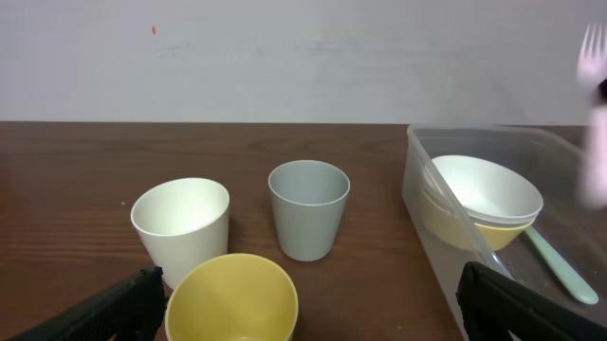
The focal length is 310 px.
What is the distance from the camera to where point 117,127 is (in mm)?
565

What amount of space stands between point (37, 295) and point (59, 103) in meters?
0.43

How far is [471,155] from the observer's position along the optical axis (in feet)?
1.28

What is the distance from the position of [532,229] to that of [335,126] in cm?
35.9

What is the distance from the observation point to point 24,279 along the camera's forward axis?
283 mm

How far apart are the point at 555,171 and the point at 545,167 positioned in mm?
14

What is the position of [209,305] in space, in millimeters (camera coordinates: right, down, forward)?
(-68, 94, 215)

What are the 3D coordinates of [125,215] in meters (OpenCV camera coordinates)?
(-0.214, 0.052, 0.363)

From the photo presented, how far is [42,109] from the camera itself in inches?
22.13

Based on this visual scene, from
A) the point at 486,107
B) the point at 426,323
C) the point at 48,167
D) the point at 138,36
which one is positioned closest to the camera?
the point at 426,323

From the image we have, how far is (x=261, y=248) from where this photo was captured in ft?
1.07

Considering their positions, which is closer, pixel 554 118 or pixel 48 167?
pixel 48 167

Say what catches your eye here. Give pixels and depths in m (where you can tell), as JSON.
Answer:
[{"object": "white cup", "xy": [180, 230]}, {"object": "container", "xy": [428, 205], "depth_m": 0.300}]

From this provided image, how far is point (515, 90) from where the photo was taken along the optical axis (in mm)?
583

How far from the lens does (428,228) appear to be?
0.31 m

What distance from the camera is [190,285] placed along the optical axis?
19.9 centimetres

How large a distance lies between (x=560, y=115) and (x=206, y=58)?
2.281 ft

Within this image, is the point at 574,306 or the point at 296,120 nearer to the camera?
the point at 574,306
